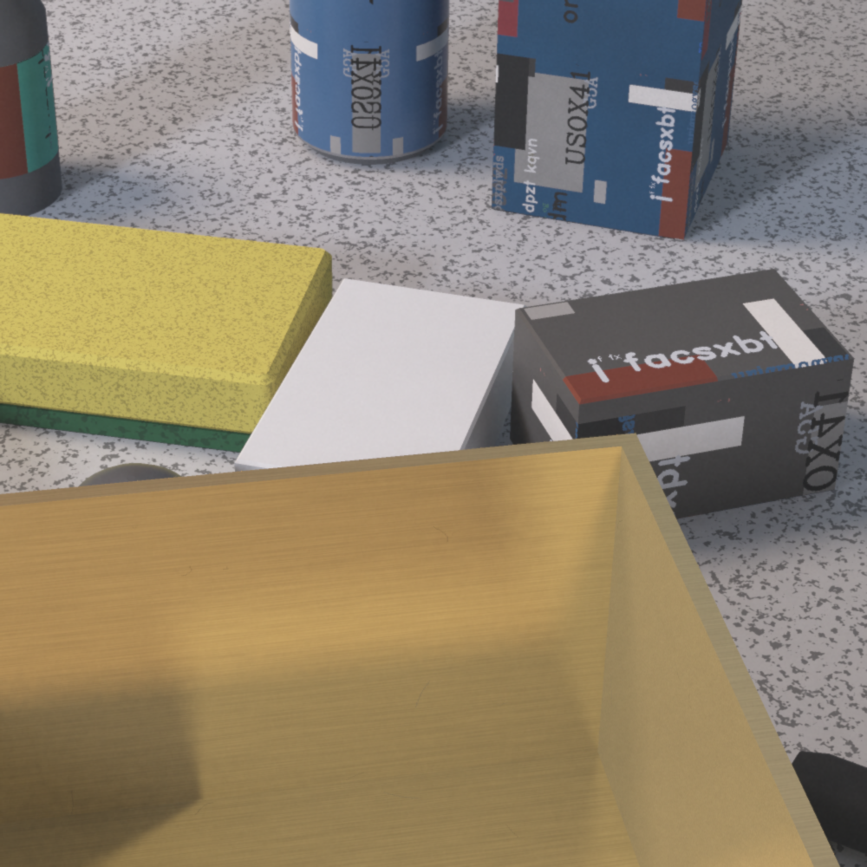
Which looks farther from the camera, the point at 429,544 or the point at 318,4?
the point at 318,4

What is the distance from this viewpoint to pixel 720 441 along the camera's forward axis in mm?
547

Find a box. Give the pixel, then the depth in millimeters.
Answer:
[691,386], 534 millimeters

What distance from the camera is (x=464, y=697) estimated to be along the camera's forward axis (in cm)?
46.4

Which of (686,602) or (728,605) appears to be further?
(728,605)

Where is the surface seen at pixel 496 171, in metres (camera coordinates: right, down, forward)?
(0.020, -0.084, 0.687)

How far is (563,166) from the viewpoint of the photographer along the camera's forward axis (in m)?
0.678

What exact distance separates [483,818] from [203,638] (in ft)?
0.244

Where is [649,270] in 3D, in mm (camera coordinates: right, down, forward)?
(67, -51, 665)

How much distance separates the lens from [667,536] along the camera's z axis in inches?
16.10

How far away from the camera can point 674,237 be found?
2.232 feet

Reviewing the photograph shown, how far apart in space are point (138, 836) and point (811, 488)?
0.209 meters

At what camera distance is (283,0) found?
2.736ft

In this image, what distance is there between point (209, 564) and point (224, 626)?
0.054ft

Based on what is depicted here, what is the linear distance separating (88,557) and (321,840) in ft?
0.272

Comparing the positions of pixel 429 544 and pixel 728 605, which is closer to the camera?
pixel 429 544

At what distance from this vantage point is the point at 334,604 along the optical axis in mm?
443

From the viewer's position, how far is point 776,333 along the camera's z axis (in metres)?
0.554
